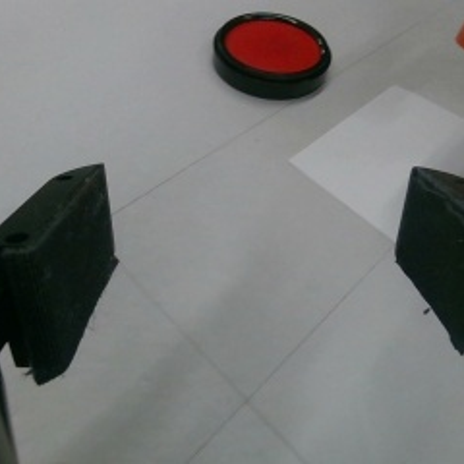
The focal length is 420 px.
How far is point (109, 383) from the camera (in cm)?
14.0
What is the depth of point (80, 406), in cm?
13.5
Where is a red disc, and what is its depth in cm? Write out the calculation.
Location: (269, 43)
Edge pixels: (227, 46), (319, 46)
Size in the image = 319 - 227 = 92 px
True size ~ 5.5 cm
Depth = focal length * true size / size in the image = 420 * 5.5 / 92 = 25.1 cm
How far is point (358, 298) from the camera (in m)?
0.17
